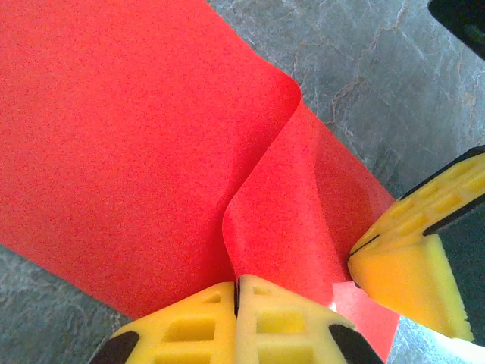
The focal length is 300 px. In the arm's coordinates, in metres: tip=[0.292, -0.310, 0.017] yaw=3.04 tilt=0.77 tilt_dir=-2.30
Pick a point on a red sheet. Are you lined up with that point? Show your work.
Red sheet: pixel (162, 152)
Spot straight below the gripper: (238, 291)
Error right in the image ≈ -0.026 m
Error up in the image ≈ 0.044 m
Image right, in the arm's axes = (cos(yaw), sin(yaw)) = (cos(3.04), sin(3.04)) = (-0.995, 0.101)
Image up, in the arm's axes = (-sin(yaw), cos(yaw)) = (-0.101, -0.995)
Move = error right × image right + error up × image up = -0.026 × (-0.995, 0.101) + 0.044 × (-0.101, -0.995) = (0.021, -0.046) m
New position = tip + move = (0.292, -0.310) + (0.021, -0.046) = (0.313, -0.356) m
Distance to move = √(0.021² + (-0.046)²) = 0.051 m
Lined up (within 0.02 m)? 0.051 ≥ 0.02, so no
